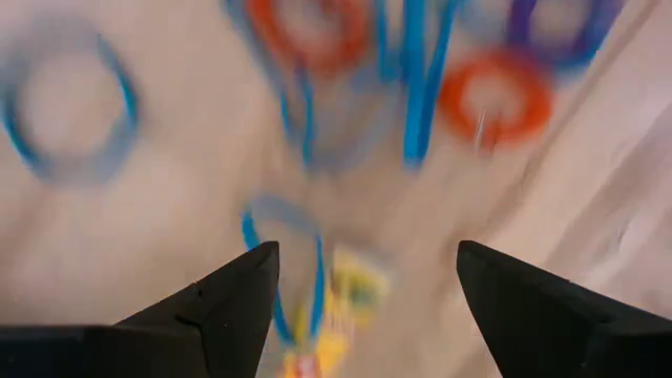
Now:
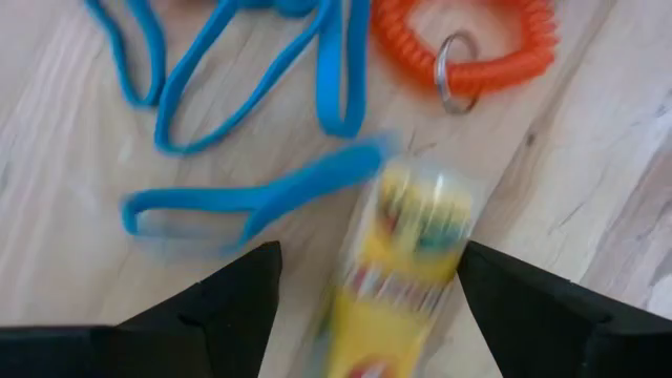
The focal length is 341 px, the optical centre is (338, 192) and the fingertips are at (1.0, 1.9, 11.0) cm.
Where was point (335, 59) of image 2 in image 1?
[416, 119]
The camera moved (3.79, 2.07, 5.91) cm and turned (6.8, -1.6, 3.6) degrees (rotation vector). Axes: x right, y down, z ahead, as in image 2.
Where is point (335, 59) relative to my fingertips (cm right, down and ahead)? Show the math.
Same point in image 1: (416, 119)
Lens distortion: small
Corrected for the turn = (416, 119) rotated by (-6.8, 1.6, -3.6) degrees = (421, 155)
Parallax in y = 155 - 59 = 96 px
Pixels from centre = 155 - 192 = -37 px
Depth = (focal length · move down - pixels from centre · move ahead) / parallax = (341 · 2.07 - (-37) · 5.91) / 96 = (705.87 - (-218.67)) / 96 = 924.54 / 96 = 9.6 cm
Right of the camera = (x - centre x) · depth / focal length = (335 - 338) · 9.6 / 341 = -0.1 cm
Down from the camera = (y - centre y) · depth / focal length = (59 - 192) · 9.6 / 341 = -3.7 cm
Offset = (right, down, depth) - fingertips = (-0.1, -3.7, 9.6) - (1.0, 1.9, 11.0) = (-1.1, -5.6, -1.4) cm
If I closed now, would that point be between the fingertips? no
